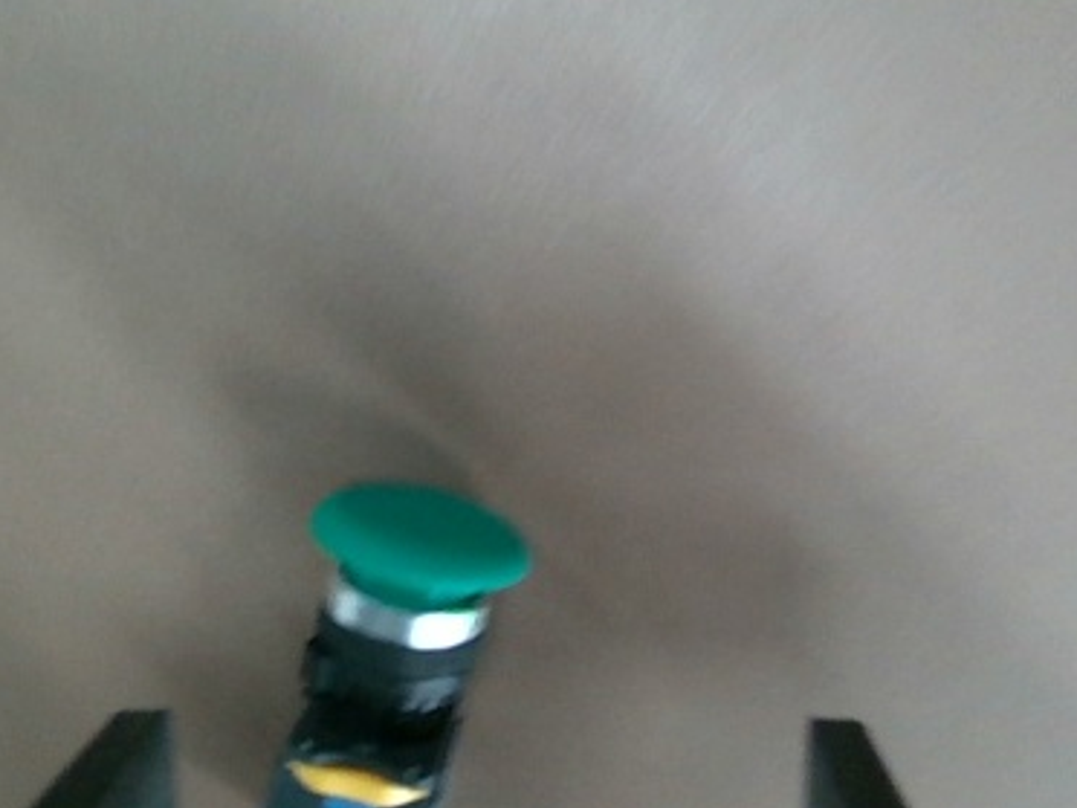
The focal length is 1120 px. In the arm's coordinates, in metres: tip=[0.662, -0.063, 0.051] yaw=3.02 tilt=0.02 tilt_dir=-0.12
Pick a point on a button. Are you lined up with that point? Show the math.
Button: at (418, 551)
Where the gripper would land: (523, 610)
Error right in the picture ≈ -0.016 m
Error up in the picture ≈ 0.019 m
Picture right, in the arm's axes = (cos(yaw), sin(yaw)) = (cos(3.02), sin(3.02)) = (-0.993, 0.121)
Picture up, in the arm's axes = (-sin(yaw), cos(yaw)) = (-0.121, -0.993)
Move = error right × picture right + error up × picture up = -0.016 × (-0.993, 0.121) + 0.019 × (-0.121, -0.993) = (0.014, -0.021) m
New position = tip + move = (0.662, -0.063) + (0.014, -0.021) = (0.676, -0.084) m
Length of the move = √(0.014² + (-0.021)²) = 0.025 m
Lined up (within 0.02 m)? 0.025 ≥ 0.02, so no
